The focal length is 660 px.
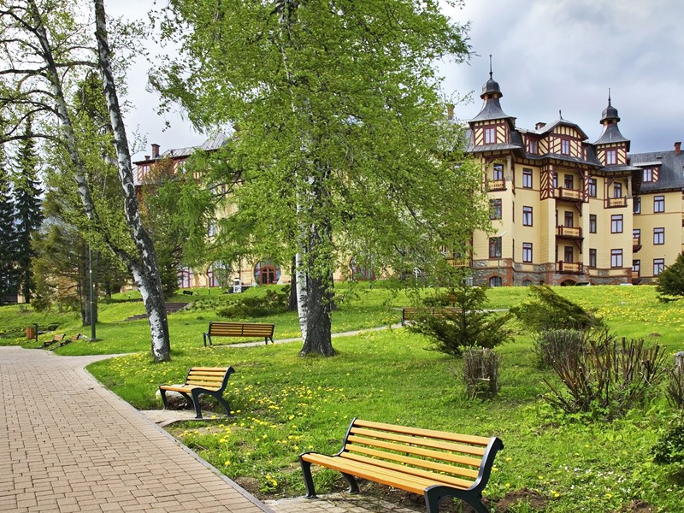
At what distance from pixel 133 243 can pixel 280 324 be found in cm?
1134

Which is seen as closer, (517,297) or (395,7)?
(395,7)

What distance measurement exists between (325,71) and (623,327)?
35.6 feet

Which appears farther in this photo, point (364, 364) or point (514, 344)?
point (514, 344)

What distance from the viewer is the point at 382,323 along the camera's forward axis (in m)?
24.6

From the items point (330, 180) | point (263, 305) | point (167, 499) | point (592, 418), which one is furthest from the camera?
point (263, 305)

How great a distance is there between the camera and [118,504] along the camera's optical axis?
559 cm

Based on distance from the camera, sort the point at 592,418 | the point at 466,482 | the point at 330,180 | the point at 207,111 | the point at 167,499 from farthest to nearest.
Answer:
1. the point at 207,111
2. the point at 330,180
3. the point at 592,418
4. the point at 167,499
5. the point at 466,482

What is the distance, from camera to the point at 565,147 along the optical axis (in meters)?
50.0

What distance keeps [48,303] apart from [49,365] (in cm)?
2254

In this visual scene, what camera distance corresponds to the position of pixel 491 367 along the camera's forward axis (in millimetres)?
9421

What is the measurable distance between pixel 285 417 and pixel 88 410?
358 cm

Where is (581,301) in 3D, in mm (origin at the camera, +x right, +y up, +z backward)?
(9849, -1843, -26867)

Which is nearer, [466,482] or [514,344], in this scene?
[466,482]

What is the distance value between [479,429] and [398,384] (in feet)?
11.6

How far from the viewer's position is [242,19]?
480 inches

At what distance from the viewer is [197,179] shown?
21.7 m

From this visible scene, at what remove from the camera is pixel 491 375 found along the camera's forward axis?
31.0 ft

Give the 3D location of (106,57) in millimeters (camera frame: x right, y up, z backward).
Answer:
(-5856, 4944, -16320)

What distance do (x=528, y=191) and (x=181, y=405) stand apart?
4302 cm

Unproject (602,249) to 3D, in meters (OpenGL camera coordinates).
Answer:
(21.01, 0.59, -52.79)

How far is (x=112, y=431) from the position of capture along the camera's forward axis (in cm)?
870

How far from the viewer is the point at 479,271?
1860 inches
